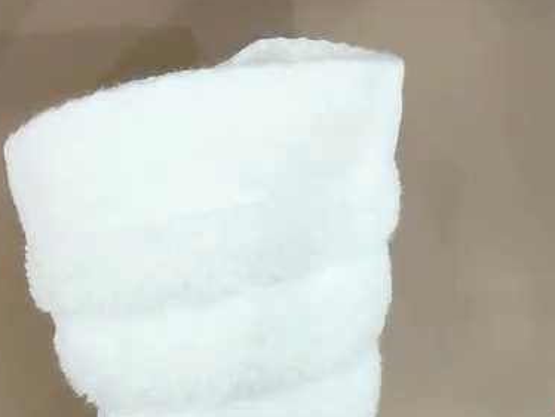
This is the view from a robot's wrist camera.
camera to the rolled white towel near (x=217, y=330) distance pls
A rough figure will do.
about 83 mm
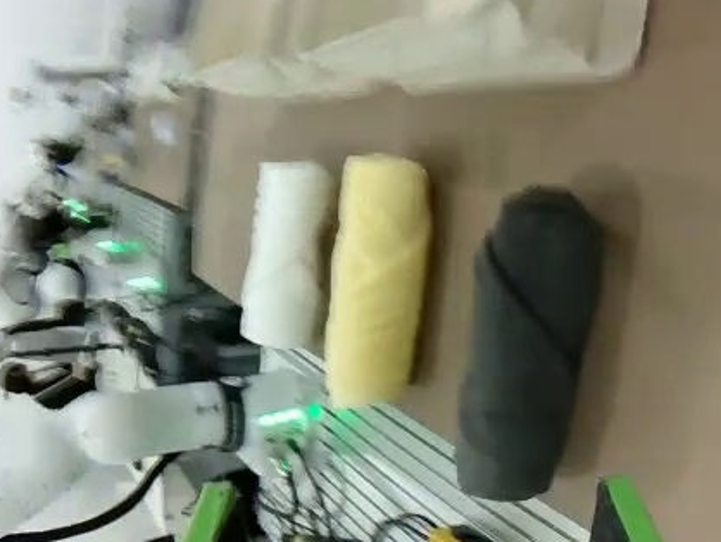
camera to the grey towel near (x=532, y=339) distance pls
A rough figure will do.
about 376 mm
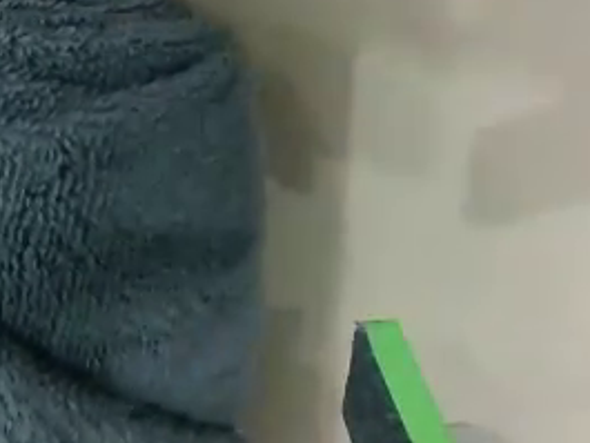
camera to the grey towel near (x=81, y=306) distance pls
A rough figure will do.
about 141 mm
